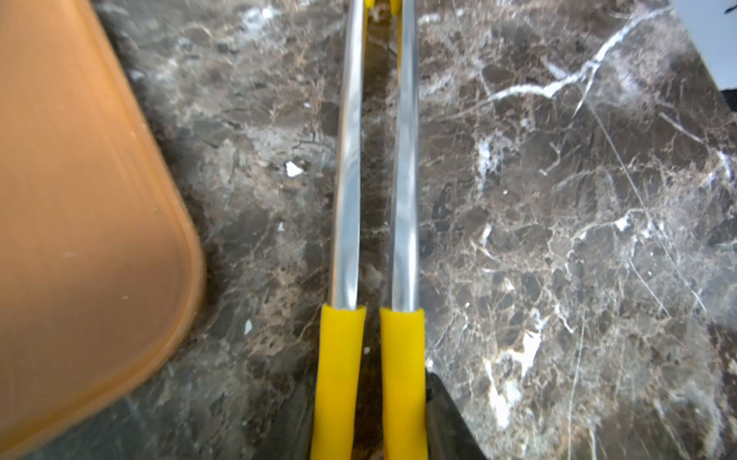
Between the spot at pixel (x=546, y=265) and the spot at pixel (x=139, y=84), which is further from where the shot was taken?
A: the spot at pixel (x=546, y=265)
B: the spot at pixel (x=139, y=84)
A: the spot at pixel (x=546, y=265)
Find the depth of the spot at pixel (x=71, y=419).
A: 0.075m
B: 0.135m
A: 0.075m
What distance is the spot at pixel (x=439, y=282) from the camera at?
A: 0.226m
B: 0.113m
B: 0.113m
whether the spot at pixel (x=136, y=248) is farther from the viewer than the spot at pixel (x=490, y=42)
A: No
B: Yes
A: No
What's the z-distance of the spot at pixel (x=553, y=206) from the camera?
A: 0.236m
B: 0.136m
B: 0.136m
